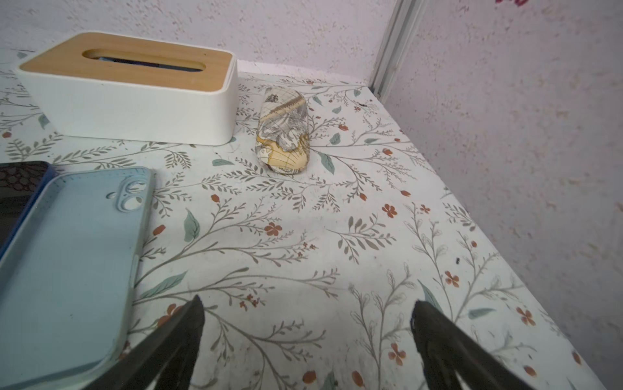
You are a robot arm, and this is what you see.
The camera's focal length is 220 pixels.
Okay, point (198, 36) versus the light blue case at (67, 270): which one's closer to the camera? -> The light blue case at (67, 270)
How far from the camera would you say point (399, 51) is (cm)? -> Approximately 45.8 centimeters
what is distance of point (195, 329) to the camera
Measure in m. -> Approximately 0.089 meters
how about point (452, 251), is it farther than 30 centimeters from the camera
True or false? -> False
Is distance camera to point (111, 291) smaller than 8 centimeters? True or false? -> False
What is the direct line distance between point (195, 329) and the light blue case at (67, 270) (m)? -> Approximately 0.134 meters
